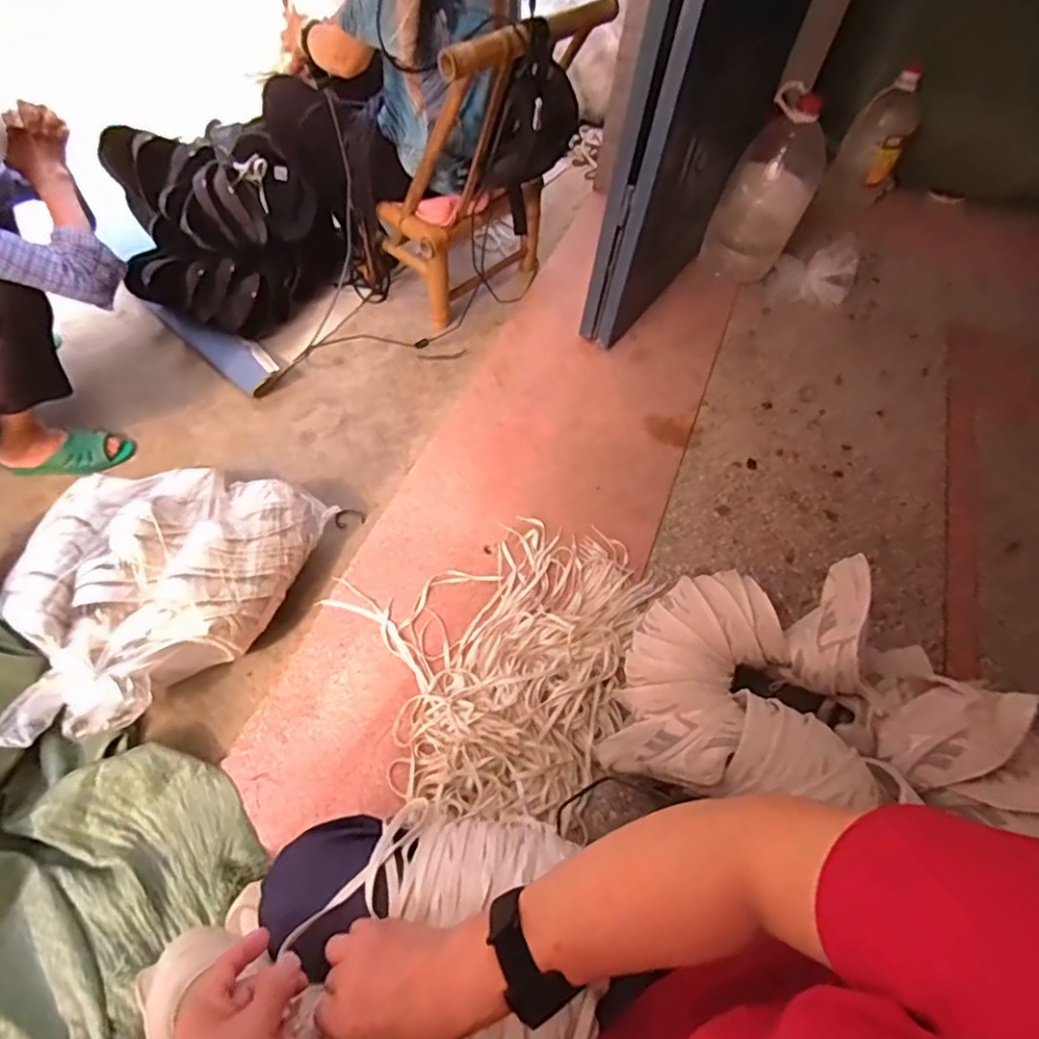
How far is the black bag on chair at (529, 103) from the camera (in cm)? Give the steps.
Opposite edges: (541, 18), (493, 190)
Real size: about 33.1 cm
Size in the image = sqrt((541 - 493)^2 + (190 - 18)^2) = 179 px
Focal length: about 600 px
Distance from the camera = focal length * real size / size in the image = 600 * 33.1 / 179 = 110.9 cm
